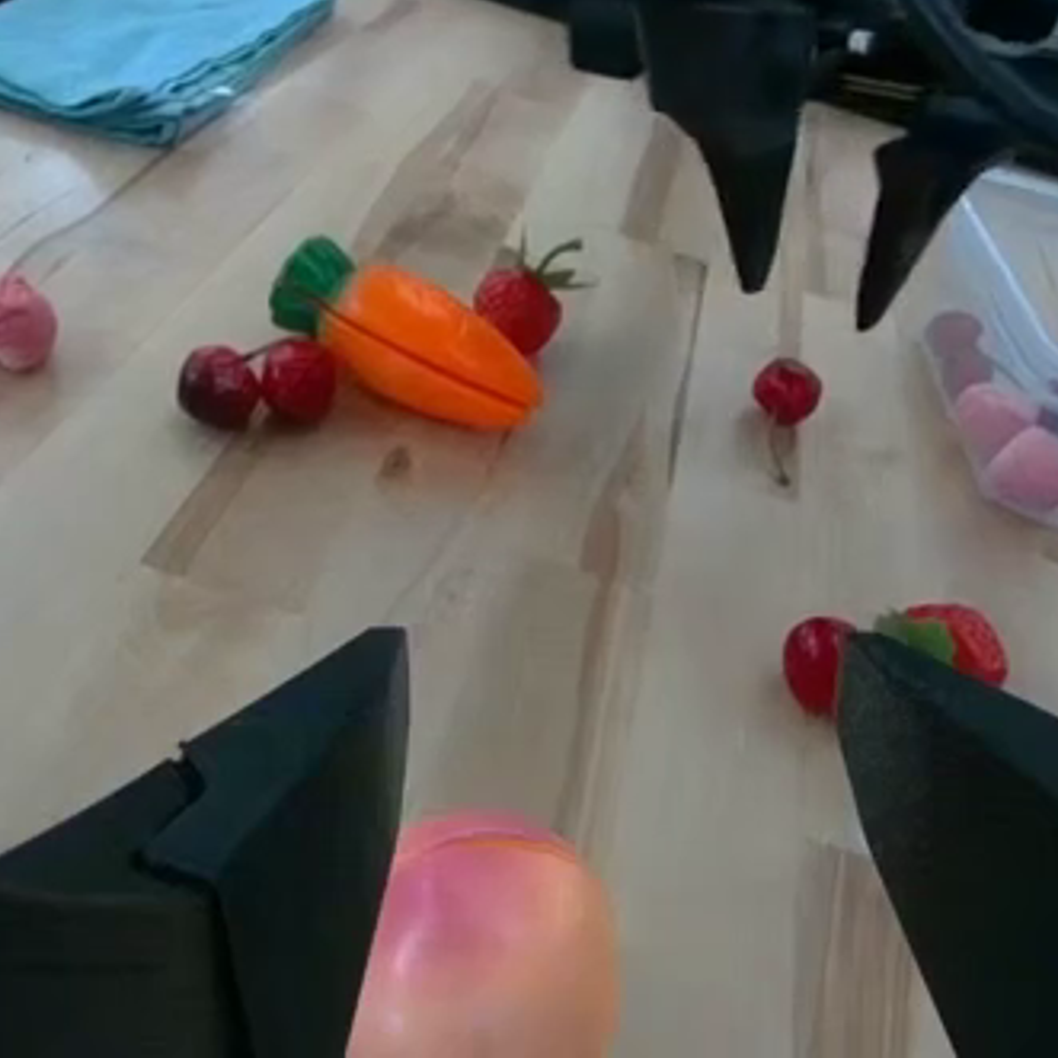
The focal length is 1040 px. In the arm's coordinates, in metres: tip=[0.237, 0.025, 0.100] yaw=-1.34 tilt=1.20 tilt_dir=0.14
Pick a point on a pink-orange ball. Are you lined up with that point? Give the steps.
Pink-orange ball: at (474, 931)
Spot straight below the gripper: (464, 1040)
Error right in the picture: about 0.000 m
Error up in the picture: about 0.016 m
Picture right, in the arm's axes = (cos(yaw), sin(yaw)) = (cos(-1.34), sin(-1.34)) = (0.229, -0.973)
Picture up, in the arm's axes = (-sin(yaw), cos(yaw)) = (0.973, 0.229)
Move = error right * picture right + error up * picture up = 0.000 * (0.229, -0.973) + 0.016 * (0.973, 0.229) = (0.016, 0.004) m
Goal = tip + move = (0.237, 0.025) + (0.016, 0.004) = (0.253, 0.029) m
Length of the move = sqrt(0.016^2 + 0.004^2) = 0.016 m
Lined up (within 0.02 m)? 0.016 < 0.02, so yes
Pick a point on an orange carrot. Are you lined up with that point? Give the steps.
Orange carrot: at (413, 340)
Spot straight below the gripper: (464, 1040)
Error right in the picture: about -0.026 m
Error up in the picture: about 0.214 m
Picture right, in the arm's axes = (cos(yaw), sin(yaw)) = (cos(-1.34), sin(-1.34)) = (0.229, -0.973)
Picture up, in the arm's axes = (-sin(yaw), cos(yaw)) = (0.973, 0.229)
Move = error right * picture right + error up * picture up = -0.026 * (0.229, -0.973) + 0.214 * (0.973, 0.229) = (0.202, 0.074) m
Goal = tip + move = (0.237, 0.025) + (0.202, 0.074) = (0.439, 0.099) m
Length of the move = sqrt(0.202^2 + 0.074^2) = 0.215 m
Lined up (within 0.02 m)? 0.215 >= 0.02, so no
